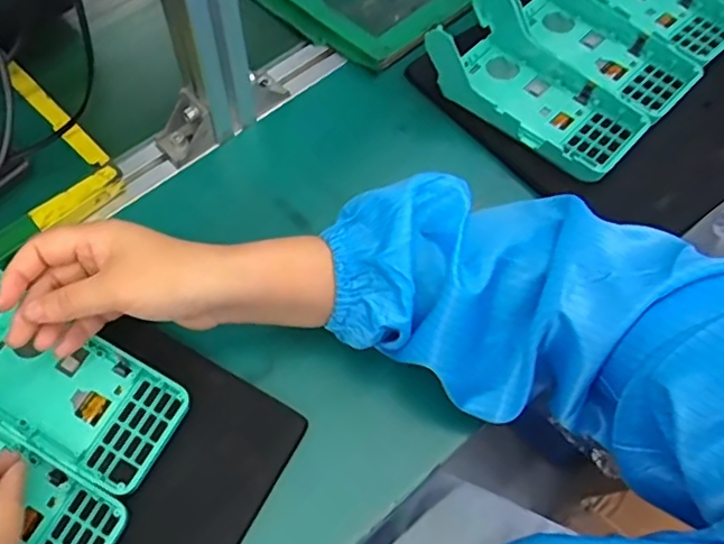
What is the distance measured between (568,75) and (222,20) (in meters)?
0.282

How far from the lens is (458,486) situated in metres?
0.569

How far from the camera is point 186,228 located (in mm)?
484

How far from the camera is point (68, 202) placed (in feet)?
1.534

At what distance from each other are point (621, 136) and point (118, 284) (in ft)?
1.310

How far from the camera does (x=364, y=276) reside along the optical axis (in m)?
0.379

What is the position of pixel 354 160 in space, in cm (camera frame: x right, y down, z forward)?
(-0.7, -9.1, 52.6)

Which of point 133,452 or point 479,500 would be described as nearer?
point 133,452

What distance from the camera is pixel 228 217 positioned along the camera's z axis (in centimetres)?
49.4

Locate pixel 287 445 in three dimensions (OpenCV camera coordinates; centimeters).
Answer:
(-4.7, 10.9, 40.0)

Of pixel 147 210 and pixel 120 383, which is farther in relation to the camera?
pixel 147 210

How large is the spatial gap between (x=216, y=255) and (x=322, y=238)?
6.6cm

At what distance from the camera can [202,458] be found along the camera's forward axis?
0.390m

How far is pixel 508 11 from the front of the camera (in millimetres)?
532

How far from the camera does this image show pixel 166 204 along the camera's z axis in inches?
19.55

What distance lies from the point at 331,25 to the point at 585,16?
8.66 inches

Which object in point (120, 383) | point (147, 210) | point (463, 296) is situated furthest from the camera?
point (147, 210)

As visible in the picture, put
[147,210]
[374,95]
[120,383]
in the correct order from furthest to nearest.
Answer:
[374,95] > [147,210] > [120,383]

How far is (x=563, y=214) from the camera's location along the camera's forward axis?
0.419m

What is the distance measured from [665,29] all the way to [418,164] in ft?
0.823

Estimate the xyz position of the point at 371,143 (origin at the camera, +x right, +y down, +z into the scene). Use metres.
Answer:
(0.007, -0.107, 0.534)

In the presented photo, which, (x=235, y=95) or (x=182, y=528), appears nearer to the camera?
(x=182, y=528)

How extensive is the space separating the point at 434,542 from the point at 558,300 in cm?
26.7
